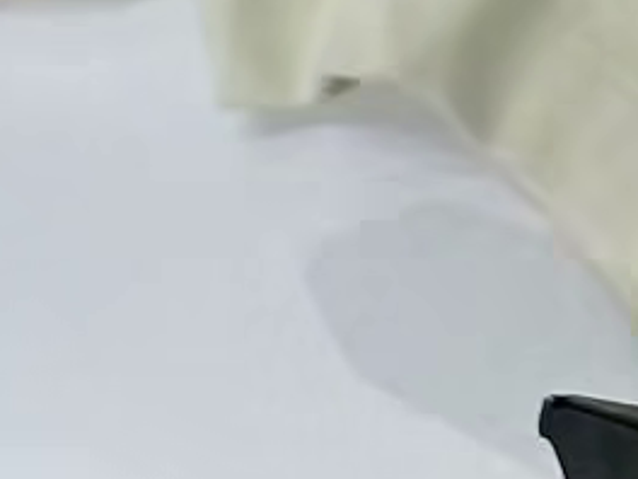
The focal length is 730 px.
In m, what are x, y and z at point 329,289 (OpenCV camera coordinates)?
(0.003, 0.012, 0.184)

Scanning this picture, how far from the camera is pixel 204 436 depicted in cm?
20.0

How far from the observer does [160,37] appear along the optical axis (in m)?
0.230

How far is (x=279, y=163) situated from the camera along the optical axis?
198mm

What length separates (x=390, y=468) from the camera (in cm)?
16.6

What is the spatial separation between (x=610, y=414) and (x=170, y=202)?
158 millimetres

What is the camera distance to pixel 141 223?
22.7 cm

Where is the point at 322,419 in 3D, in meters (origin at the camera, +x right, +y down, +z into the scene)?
(0.001, 0.044, 0.179)

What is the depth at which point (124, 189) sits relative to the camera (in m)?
0.234

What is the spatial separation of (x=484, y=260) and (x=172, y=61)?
4.53 inches

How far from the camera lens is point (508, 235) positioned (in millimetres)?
160

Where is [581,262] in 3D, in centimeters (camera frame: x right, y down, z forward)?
(5.0, 0.5, 15.0)

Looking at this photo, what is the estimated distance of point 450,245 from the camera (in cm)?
16.7

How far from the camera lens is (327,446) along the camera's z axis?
17.7 cm

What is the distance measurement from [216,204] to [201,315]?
0.102ft
